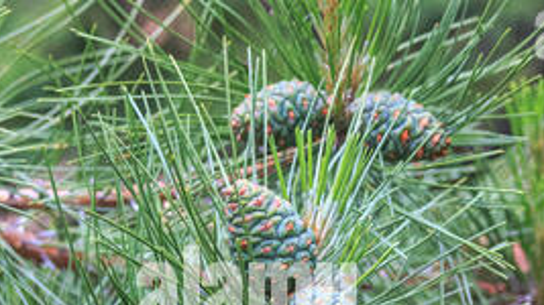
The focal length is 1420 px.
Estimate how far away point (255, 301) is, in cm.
68.5
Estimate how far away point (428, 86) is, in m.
0.826
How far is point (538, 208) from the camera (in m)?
0.929
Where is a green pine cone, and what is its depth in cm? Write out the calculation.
Pixel: (400, 127)
Opposite edges: (353, 102), (447, 151)
Size in the image = √((447 - 353)² + (151 - 102)²) = 106 px
True size ≈ 5.8 cm
Distance = focal length · true size / size in the image = 1420 · 5.8 / 106 = 77.7 cm
